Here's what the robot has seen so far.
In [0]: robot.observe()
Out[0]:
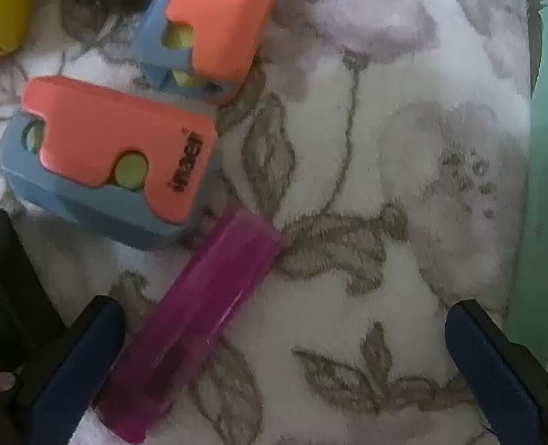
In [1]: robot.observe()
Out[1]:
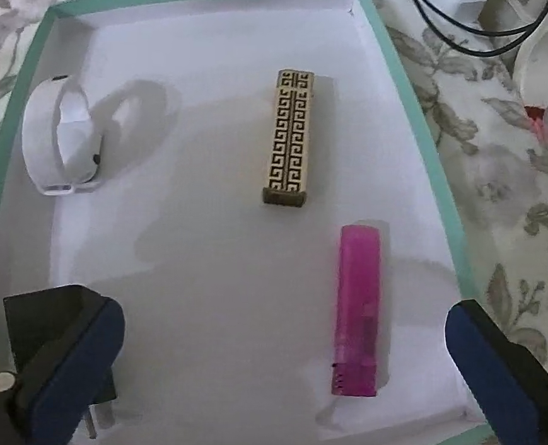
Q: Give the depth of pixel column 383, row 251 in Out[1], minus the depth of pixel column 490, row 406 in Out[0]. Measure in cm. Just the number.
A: 11.0
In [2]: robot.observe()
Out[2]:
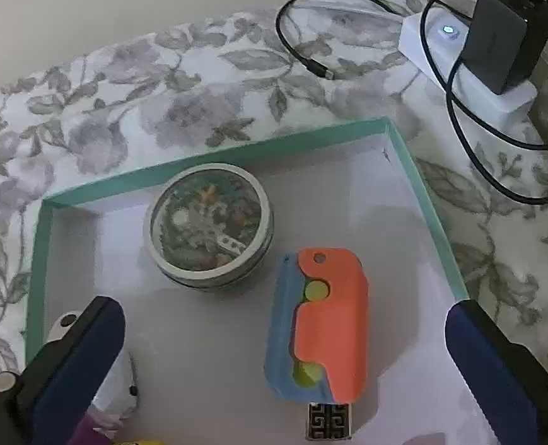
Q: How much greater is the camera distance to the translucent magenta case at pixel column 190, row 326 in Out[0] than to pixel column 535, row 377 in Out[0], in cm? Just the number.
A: 3.7
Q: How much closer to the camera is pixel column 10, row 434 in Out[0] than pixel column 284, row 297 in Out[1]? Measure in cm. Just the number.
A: 12.7
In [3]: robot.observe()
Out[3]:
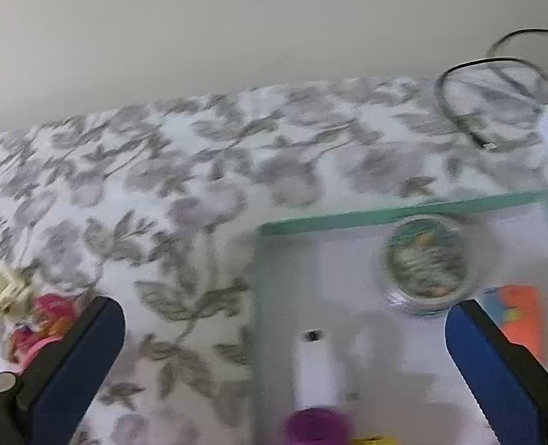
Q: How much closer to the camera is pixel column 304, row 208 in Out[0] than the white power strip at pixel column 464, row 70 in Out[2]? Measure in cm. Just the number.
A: 11.5
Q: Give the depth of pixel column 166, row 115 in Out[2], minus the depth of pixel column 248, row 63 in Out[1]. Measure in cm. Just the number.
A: 4.4
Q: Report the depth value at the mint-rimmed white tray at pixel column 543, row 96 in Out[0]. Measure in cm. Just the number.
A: 11.4
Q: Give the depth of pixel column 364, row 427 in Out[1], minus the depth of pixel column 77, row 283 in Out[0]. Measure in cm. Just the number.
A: 4.3
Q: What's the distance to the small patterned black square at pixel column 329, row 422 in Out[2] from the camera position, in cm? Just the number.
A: 16.0
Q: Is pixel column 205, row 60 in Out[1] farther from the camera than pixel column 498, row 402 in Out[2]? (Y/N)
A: Y.
